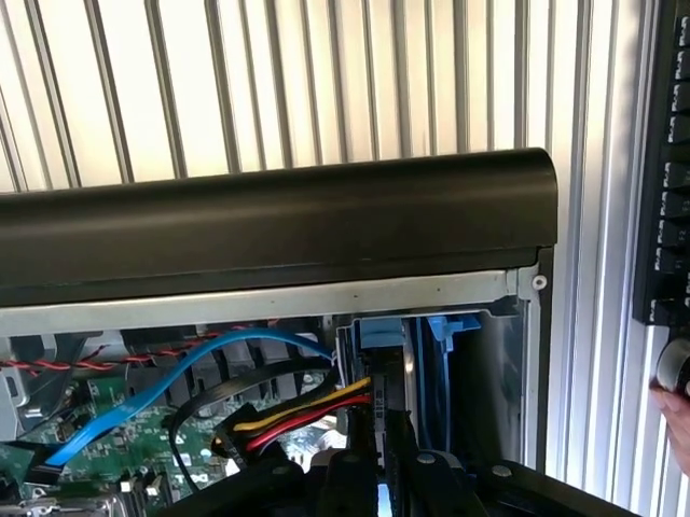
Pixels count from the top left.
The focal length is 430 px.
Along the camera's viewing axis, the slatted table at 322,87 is 29 centimetres out.
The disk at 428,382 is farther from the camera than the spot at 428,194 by 6 centimetres.
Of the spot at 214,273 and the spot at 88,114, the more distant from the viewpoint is the spot at 88,114.
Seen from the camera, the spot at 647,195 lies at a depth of 29 centimetres.
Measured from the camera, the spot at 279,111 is 29 centimetres away.
